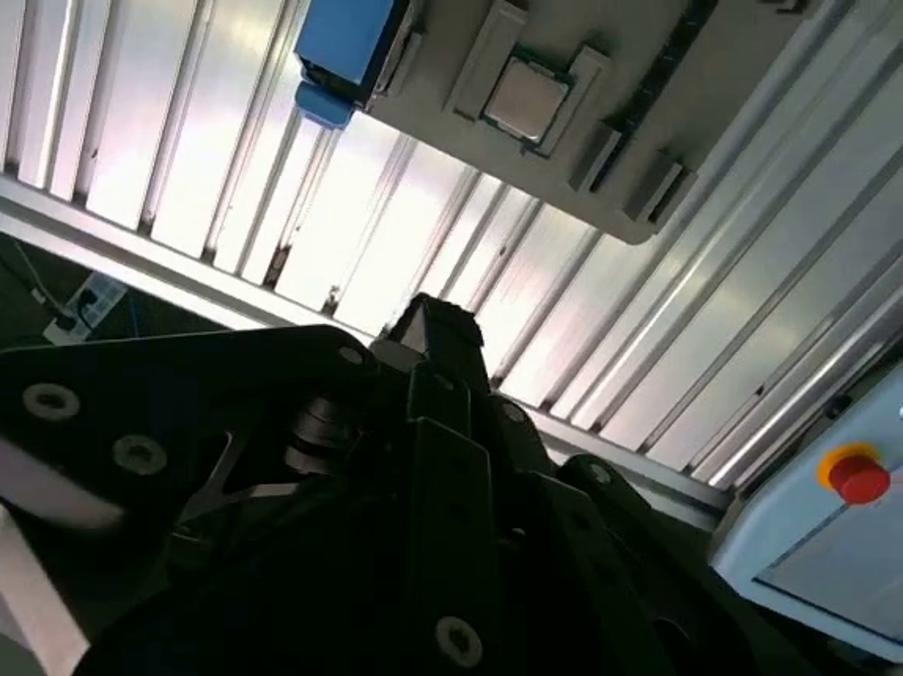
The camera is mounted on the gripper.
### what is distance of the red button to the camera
approximately 37.0 centimetres

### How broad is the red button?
approximately 2.7 centimetres

